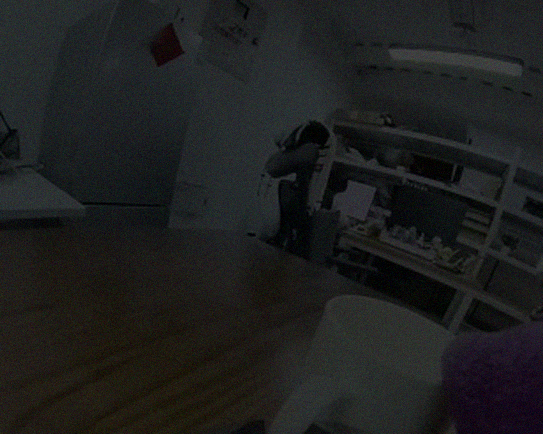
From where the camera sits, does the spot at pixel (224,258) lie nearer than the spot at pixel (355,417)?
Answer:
no
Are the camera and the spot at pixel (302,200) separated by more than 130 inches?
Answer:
no
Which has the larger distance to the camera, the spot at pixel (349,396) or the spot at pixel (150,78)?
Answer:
The spot at pixel (150,78) is the more distant one.
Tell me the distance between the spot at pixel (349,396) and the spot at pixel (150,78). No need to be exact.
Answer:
Looks like 54 inches.
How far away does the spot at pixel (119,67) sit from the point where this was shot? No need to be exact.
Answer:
Estimated at 39 inches.
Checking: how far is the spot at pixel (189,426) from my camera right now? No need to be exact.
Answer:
The depth is 5 inches.
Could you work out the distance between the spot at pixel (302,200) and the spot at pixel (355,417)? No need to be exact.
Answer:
The distance is about 55 inches.
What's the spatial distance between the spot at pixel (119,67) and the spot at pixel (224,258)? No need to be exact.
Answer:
40 inches
